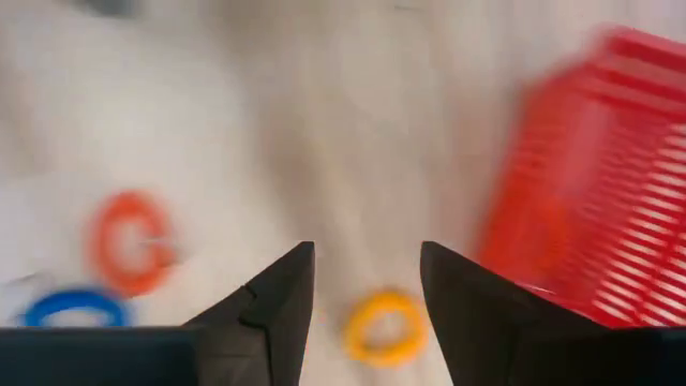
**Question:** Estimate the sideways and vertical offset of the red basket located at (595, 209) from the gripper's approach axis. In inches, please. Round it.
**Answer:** 6 to the right and 1 down

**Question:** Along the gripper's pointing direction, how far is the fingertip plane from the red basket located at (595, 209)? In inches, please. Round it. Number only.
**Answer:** 4

